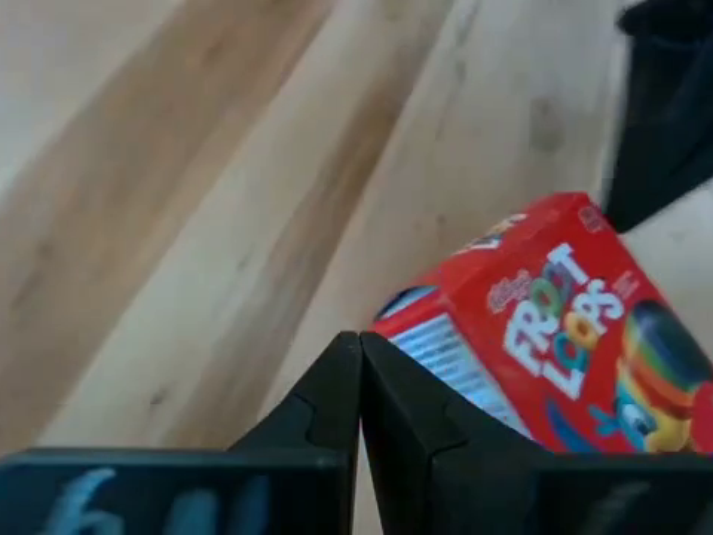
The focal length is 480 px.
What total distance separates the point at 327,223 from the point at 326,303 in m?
0.028

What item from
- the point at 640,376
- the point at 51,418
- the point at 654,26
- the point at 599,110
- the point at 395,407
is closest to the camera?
the point at 395,407

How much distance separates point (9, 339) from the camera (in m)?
0.109

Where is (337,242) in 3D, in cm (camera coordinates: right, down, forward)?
(-0.6, -0.8, 15.9)

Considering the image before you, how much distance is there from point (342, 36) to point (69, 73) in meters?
0.104

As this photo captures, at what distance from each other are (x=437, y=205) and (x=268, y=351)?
8.6 cm

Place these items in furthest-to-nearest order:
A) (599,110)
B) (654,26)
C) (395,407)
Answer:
(599,110) → (654,26) → (395,407)

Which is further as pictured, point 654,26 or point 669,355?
point 654,26

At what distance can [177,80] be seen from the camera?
0.507 ft

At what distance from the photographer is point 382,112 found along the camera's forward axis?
0.189 meters

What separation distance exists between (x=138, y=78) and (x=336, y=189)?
7.3cm

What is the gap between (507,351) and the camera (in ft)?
0.387

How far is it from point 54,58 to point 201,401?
4.40 inches

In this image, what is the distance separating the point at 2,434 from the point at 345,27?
182mm

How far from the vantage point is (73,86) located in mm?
138

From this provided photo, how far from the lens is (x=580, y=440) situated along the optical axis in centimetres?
11.7

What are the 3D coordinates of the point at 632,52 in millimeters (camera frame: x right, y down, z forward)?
(103, -80, 188)

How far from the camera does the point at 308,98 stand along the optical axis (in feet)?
0.575

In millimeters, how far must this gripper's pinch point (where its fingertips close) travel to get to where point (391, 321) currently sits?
16

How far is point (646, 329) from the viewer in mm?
142

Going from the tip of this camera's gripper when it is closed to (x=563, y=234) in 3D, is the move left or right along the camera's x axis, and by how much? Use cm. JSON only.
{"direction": "right", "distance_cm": 5.8}

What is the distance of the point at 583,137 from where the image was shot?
23.9 cm

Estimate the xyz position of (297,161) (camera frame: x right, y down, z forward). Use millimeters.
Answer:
(-20, -36, 164)

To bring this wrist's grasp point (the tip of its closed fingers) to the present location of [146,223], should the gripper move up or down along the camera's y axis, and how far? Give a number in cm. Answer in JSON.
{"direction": "up", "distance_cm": 3.3}

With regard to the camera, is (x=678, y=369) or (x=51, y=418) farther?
(x=678, y=369)

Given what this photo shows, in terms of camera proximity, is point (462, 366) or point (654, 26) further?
point (654, 26)

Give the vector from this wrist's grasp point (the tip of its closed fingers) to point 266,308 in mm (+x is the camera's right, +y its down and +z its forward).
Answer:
(-28, -8, 31)
